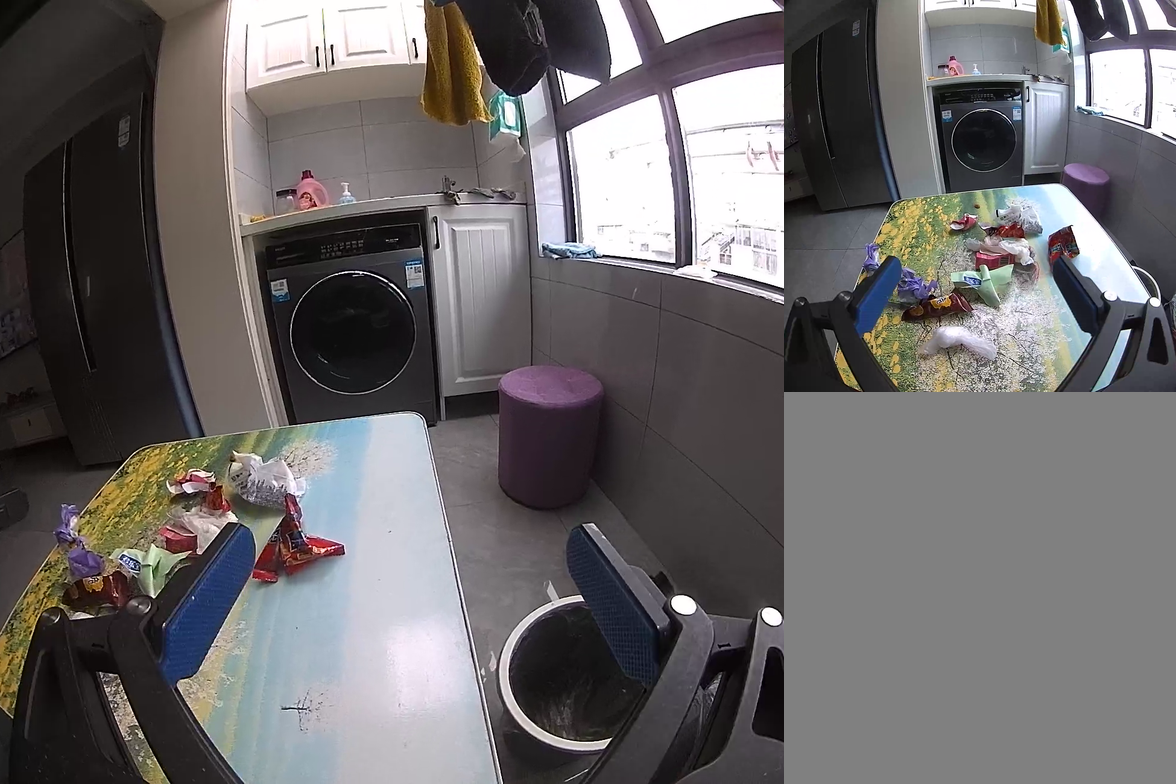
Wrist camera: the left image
Q1. Relative to the camera, is the surface at (x=401, y=236) nearer than the bin near (x=562, y=676)? Write 1 for yes and 0 for no.
A1. 0

Q2. Relative to the camera, is the surface at (x=524, y=693) nearer than the surface at (x=241, y=639)? Write 1 for yes and 0 for no.
A2. 0

Q3. Relative to the camera, is the surface at (x=571, y=329) nearer than the surface at (x=465, y=411)? Write 1 for yes and 0 for no.
A3. 1

